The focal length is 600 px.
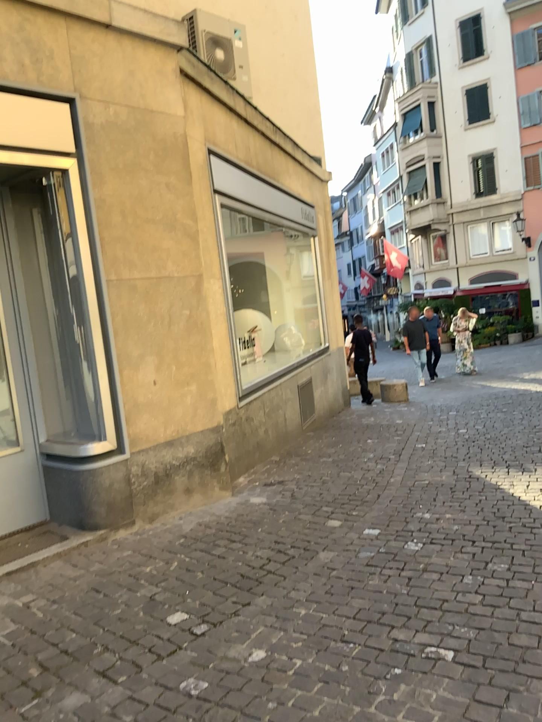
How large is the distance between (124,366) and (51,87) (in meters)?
1.82

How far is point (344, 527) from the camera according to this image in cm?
393

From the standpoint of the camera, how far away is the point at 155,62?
4418 mm

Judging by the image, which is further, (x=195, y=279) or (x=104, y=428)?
(x=195, y=279)

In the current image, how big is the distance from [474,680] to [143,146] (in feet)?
12.4

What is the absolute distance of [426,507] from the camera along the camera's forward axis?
4207 millimetres

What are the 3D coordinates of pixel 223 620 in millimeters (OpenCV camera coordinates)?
(-215, 1233, 2779)

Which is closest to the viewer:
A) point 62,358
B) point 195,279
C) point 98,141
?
point 98,141

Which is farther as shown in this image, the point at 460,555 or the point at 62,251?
the point at 62,251

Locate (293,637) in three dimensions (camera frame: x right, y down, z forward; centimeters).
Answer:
(10, 121, 257)

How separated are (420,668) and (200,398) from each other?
2.77 meters

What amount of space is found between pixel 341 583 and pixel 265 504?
1.48 meters

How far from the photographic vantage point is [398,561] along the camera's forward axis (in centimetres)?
330

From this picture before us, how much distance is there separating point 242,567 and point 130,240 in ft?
7.50

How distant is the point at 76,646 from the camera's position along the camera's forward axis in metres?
2.62

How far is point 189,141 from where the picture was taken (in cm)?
468

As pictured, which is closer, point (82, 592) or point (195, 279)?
point (82, 592)

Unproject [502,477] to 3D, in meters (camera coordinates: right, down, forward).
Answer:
(1.87, 0.99, 4.85)

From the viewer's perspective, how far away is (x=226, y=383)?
486cm

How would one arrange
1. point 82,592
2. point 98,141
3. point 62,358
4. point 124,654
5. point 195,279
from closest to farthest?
1. point 124,654
2. point 82,592
3. point 98,141
4. point 62,358
5. point 195,279

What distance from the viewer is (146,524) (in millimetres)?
4176

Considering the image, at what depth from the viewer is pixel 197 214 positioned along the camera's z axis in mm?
4691

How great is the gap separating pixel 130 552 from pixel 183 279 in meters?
1.99
